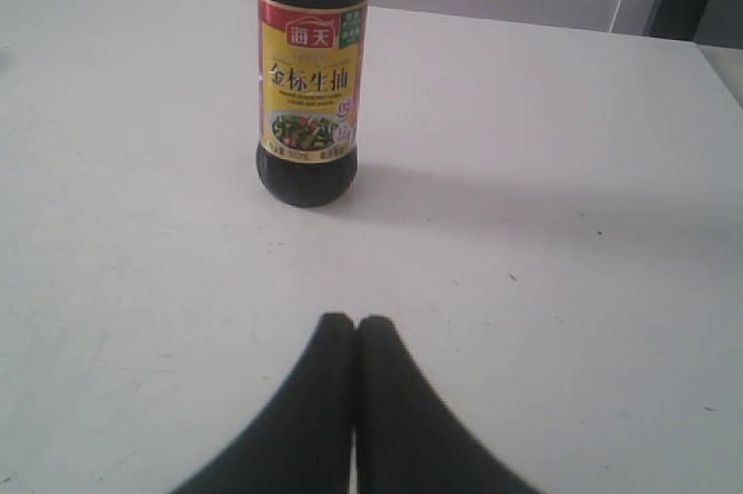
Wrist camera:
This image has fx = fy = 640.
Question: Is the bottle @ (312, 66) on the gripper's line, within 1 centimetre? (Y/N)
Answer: N.

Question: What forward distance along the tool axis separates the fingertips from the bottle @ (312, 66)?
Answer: 241 millimetres.

